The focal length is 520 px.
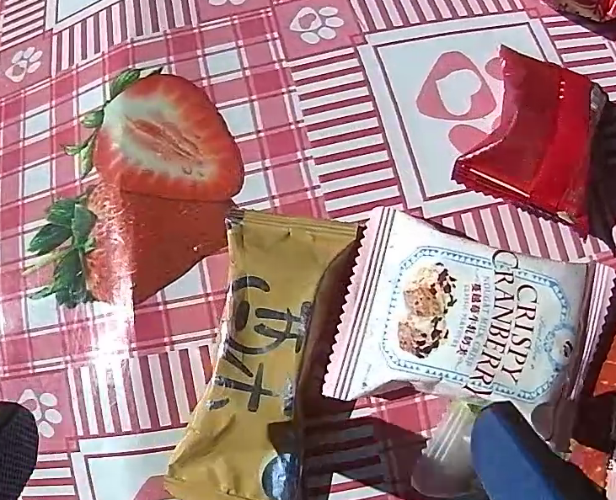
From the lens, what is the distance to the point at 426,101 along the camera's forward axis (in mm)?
177

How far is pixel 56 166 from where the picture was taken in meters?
0.184

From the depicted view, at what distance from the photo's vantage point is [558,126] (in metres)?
0.146

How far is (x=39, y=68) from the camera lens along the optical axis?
19.7 centimetres

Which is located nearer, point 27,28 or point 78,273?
point 78,273

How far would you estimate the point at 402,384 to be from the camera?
5.67 inches

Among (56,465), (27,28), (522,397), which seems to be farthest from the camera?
(27,28)

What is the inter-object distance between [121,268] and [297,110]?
0.272 ft

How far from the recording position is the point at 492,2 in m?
0.185

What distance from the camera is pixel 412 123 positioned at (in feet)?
0.575

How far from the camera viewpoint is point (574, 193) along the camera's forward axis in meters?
0.147

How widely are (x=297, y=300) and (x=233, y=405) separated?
0.036 m

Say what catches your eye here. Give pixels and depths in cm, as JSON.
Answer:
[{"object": "yellow foil snack packet", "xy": [256, 358], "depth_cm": 14.8}, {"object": "red wrapper", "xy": [534, 139], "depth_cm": 14.7}, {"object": "white Crispy Cranberry packet", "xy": [468, 307], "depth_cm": 14.1}]

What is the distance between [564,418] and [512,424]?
0.059 meters

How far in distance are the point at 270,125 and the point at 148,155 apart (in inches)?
1.77

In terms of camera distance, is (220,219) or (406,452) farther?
(220,219)

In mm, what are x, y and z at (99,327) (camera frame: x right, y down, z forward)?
(-71, 27, 166)

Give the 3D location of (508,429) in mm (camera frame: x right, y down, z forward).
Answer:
(41, 36, 95)
